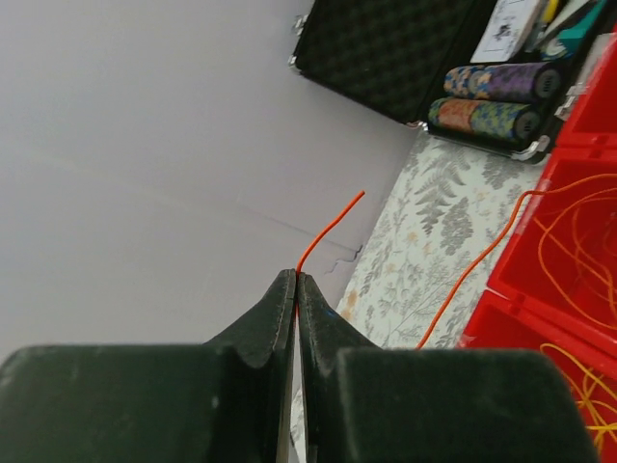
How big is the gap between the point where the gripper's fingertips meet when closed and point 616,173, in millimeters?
240

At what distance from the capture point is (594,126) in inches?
10.87

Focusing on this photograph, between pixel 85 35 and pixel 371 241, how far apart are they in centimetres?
51.1

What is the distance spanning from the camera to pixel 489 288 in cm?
30.7

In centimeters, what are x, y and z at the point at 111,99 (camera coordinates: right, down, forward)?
(-26.2, -18.7, 51.8)

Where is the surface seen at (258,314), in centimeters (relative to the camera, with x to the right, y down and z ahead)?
(-1.1, 2.1, 9.8)

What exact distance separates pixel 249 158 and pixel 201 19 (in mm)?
199

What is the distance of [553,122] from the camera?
0.350 meters

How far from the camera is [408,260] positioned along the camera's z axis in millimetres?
534

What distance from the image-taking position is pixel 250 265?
63.5cm

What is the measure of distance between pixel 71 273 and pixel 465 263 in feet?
1.831

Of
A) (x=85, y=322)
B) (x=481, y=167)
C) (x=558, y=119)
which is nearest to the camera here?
(x=558, y=119)

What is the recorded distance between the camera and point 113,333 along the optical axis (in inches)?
24.21

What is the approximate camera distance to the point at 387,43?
0.527 meters

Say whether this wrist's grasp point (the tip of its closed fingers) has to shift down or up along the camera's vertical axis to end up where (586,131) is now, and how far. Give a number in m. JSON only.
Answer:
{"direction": "up", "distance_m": 0.094}

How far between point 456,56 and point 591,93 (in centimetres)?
28.5

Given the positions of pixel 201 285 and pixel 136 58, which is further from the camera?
pixel 201 285

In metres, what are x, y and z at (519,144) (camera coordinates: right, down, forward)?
(0.221, -0.092, 0.379)

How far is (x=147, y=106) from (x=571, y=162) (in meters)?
0.504

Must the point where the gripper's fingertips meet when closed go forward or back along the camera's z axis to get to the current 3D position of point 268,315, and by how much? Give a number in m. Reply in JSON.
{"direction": "back", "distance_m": 0.053}

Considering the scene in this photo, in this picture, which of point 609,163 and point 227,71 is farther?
point 227,71

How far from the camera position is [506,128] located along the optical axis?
0.383 m

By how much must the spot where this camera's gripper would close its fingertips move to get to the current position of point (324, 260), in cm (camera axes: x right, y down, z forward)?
(4.2, 2.7, 51.4)

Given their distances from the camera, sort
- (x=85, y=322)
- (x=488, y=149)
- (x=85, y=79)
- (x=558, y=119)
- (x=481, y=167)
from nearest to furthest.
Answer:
(x=558, y=119)
(x=488, y=149)
(x=481, y=167)
(x=85, y=79)
(x=85, y=322)

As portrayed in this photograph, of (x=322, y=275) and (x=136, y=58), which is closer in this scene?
(x=136, y=58)

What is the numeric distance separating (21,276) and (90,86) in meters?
0.298

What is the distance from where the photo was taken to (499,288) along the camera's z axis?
0.288 meters
